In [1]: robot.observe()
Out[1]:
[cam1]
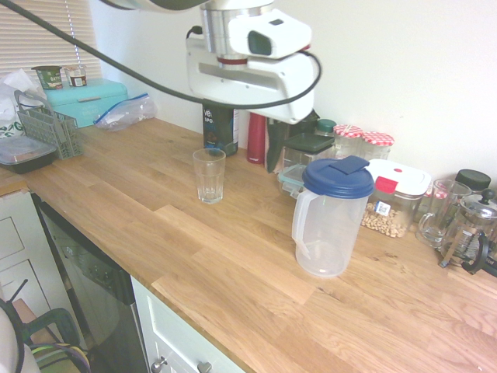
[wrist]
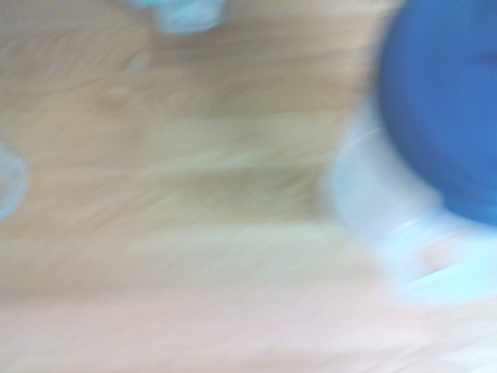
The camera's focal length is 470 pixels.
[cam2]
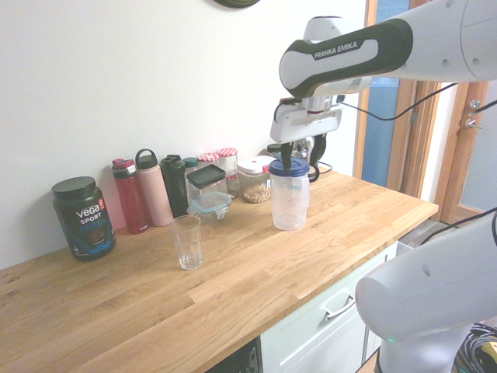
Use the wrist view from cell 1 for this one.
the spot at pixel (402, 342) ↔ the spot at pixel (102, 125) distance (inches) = 12.8
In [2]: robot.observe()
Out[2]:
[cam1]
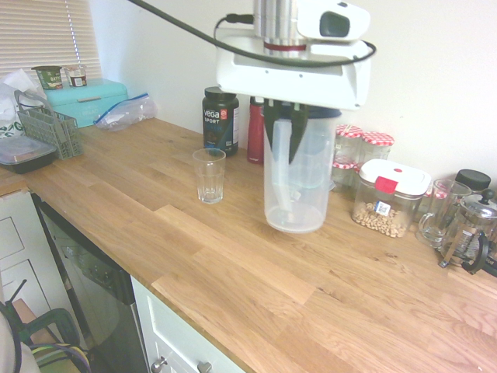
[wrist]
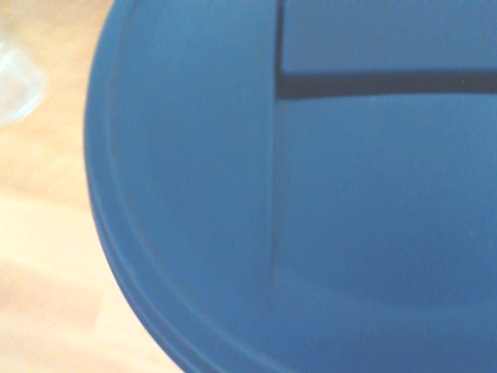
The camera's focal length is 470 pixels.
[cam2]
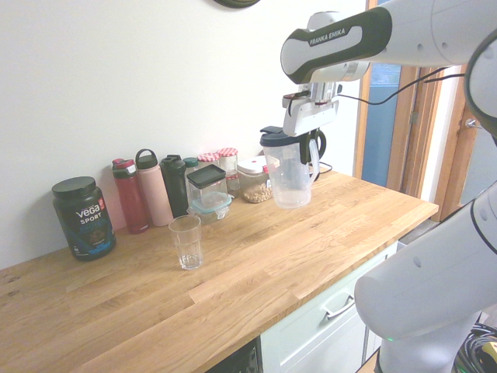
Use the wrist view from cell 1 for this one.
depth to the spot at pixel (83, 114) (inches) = 17.3
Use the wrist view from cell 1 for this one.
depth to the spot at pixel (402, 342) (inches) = 15.4
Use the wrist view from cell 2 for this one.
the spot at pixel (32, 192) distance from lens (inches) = 16.7
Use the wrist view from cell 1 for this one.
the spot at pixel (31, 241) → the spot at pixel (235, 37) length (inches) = 10.4
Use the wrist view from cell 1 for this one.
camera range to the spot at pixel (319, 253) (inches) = 16.1
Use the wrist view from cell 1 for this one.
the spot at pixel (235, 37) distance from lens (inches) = 18.0
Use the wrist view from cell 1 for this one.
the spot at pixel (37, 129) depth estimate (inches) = 17.2
